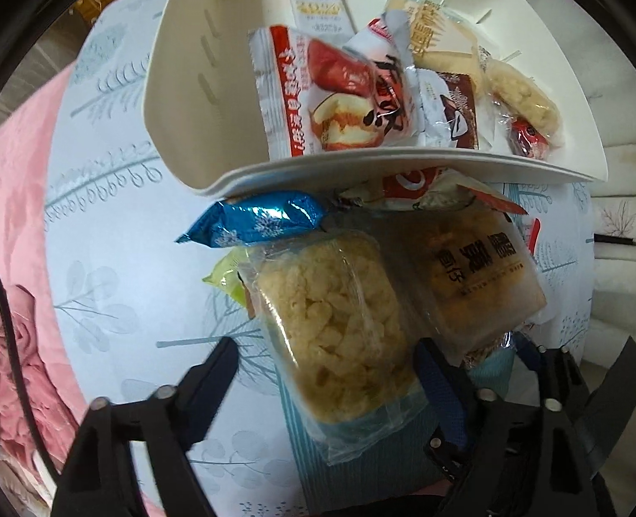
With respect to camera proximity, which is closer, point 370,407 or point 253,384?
point 370,407

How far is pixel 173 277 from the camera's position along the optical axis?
151mm

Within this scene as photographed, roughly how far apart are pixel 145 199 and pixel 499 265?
22.7 cm

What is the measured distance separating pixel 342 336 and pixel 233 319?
0.296 ft

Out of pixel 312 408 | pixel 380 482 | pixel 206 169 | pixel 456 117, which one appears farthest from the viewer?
pixel 380 482

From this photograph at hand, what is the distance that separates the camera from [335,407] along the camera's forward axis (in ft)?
0.29

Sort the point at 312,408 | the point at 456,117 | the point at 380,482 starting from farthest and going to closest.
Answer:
the point at 380,482
the point at 456,117
the point at 312,408

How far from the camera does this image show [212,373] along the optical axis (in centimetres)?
7.8

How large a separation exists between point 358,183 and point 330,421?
103 mm

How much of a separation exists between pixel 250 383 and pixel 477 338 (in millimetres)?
147

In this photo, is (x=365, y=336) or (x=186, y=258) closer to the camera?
(x=365, y=336)

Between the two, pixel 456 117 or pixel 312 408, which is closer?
pixel 312 408

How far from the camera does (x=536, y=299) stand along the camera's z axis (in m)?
0.12

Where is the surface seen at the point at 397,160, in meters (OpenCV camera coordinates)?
(0.027, -0.034, 0.081)

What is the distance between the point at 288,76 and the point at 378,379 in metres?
0.14

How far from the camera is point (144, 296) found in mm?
148

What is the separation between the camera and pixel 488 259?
0.12 metres

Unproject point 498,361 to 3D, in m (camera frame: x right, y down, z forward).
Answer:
(0.177, 0.099, 0.191)

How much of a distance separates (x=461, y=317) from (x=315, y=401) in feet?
0.27

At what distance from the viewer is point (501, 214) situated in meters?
0.14

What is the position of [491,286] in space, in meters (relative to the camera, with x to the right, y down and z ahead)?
(0.095, 0.014, 0.118)

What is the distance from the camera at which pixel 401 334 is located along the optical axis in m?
0.10

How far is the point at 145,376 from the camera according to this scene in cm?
15.0
